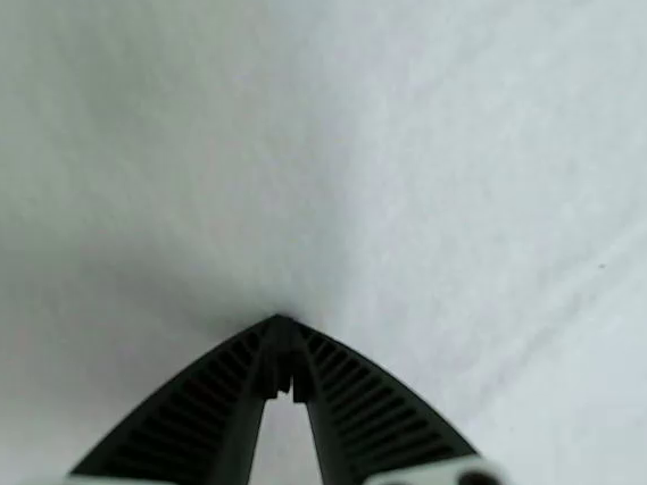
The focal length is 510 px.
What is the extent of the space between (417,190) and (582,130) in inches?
1.79

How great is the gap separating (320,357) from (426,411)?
0.088 ft

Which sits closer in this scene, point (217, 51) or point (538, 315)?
point (217, 51)

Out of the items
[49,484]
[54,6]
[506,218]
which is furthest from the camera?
[506,218]

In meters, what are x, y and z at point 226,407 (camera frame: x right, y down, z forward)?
(-0.018, 0.031, 0.096)

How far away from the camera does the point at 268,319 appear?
0.426 ft

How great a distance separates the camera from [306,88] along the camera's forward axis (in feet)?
0.39

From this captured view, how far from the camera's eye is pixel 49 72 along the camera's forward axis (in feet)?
0.36

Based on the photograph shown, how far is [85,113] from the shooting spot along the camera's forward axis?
115 mm

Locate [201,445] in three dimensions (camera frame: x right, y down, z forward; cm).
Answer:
(-2.0, 3.4, 8.6)

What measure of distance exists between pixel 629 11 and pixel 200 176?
0.362 feet

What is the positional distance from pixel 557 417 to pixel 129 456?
0.494ft

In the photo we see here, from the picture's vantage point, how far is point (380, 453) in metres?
0.09

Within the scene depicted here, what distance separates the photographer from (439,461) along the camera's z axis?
8.3 cm

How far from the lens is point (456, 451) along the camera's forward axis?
8.4cm

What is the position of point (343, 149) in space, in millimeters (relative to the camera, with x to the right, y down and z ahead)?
(5, -23, 126)

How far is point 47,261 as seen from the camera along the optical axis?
129 millimetres

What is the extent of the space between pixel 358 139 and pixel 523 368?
97mm

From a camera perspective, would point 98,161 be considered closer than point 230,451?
No

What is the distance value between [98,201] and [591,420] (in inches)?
6.88

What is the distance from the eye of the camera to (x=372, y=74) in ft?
0.39

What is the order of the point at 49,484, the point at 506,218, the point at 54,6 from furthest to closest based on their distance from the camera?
the point at 506,218 → the point at 54,6 → the point at 49,484
